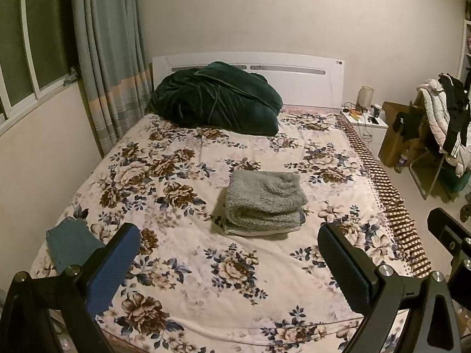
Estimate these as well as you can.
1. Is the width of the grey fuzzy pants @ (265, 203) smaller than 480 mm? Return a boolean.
True
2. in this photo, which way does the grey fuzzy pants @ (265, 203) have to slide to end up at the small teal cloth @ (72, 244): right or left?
left
